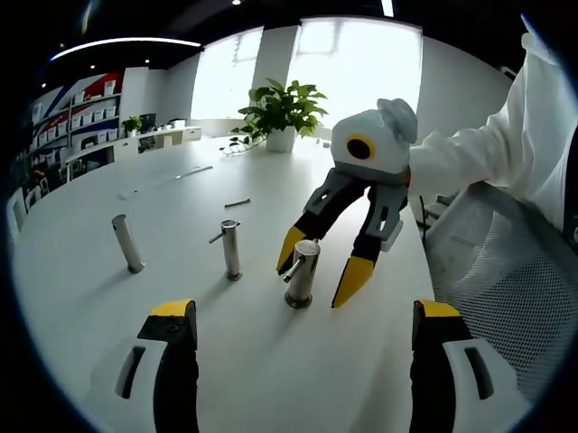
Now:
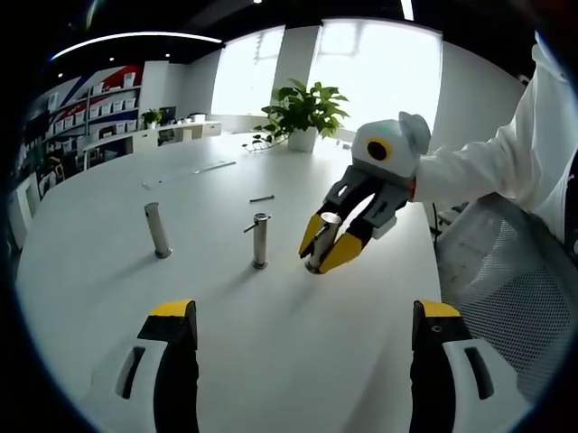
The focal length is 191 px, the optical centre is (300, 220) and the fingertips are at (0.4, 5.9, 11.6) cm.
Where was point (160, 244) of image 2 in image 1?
[131, 258]
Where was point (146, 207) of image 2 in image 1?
[114, 219]
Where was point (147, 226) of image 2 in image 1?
[117, 240]
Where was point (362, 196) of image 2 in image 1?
[347, 202]
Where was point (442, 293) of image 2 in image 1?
[435, 291]
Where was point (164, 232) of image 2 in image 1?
[135, 245]
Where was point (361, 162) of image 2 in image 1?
[343, 164]
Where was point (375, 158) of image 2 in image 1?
[357, 157]
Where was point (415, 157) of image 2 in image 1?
[404, 149]
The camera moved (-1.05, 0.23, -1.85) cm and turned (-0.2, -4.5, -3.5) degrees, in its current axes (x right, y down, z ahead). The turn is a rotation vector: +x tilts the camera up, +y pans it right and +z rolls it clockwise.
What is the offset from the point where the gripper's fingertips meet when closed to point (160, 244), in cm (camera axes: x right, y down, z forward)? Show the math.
Match in image 1: (131, 258)
Lens distortion: too large to triangulate
Depth by eye ≈ 17.6 cm
Right of the camera ≈ -16.2 cm
Down from the camera ≈ 2.7 cm
Offset = (right, down, depth) − fingertips = (-16.2, 2.7, 17.6) − (0.4, 5.9, 11.6) = (-16.6, -3.2, 6.0) cm
Would closing now pinch that exact spot? no
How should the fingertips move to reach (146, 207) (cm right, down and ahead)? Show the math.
Match in image 1: (114, 219)
Lens distortion: too large to triangulate
Depth by eye ≈ 15.6 cm
Right of the camera ≈ -16.6 cm
Down from the camera ≈ -1.4 cm
Offset = (right, down, depth) − fingertips = (-16.6, -1.4, 15.6) − (0.4, 5.9, 11.6) = (-17.0, -7.3, 4.0) cm
Would closing now pinch that exact spot? no
